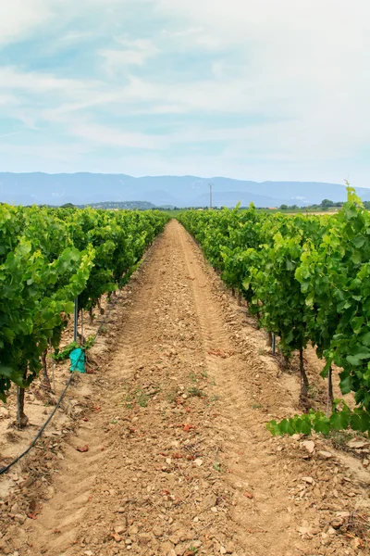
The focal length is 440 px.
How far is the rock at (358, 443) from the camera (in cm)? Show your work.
Edges: (346, 444), (369, 444)
Physical size ≈ 32.0 cm
Size in the image = 369 - 346 = 23 px
Distance = focal length · physical size / size in the image = 440 · 32.0 / 23 = 612.2 cm
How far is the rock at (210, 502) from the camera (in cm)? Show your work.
Edges: (202, 501), (217, 501)
Physical size ≈ 15.8 cm
Size in the image = 217 - 202 = 15 px
Distance = focal length · physical size / size in the image = 440 · 15.8 / 15 = 463.5 cm
